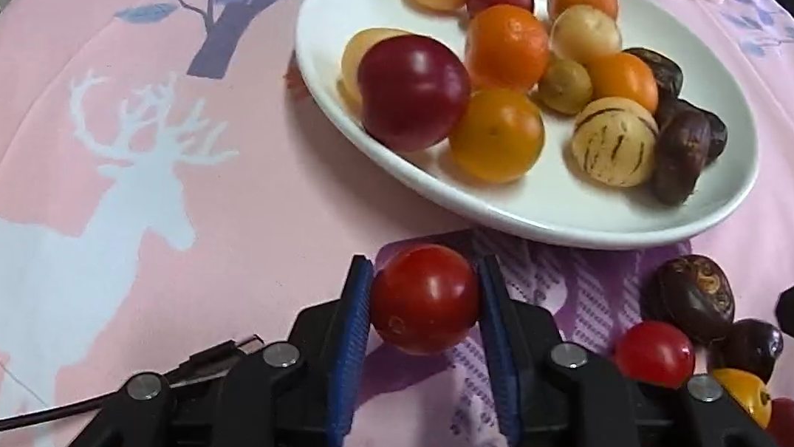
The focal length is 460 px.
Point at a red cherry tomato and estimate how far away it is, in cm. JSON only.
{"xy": [427, 293], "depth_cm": 10.6}
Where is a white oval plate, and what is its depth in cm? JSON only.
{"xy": [549, 203], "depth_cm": 18.3}
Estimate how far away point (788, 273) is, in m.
0.18
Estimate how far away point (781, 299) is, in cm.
12.2
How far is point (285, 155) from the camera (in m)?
0.19
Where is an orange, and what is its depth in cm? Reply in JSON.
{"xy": [504, 37], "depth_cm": 20.0}
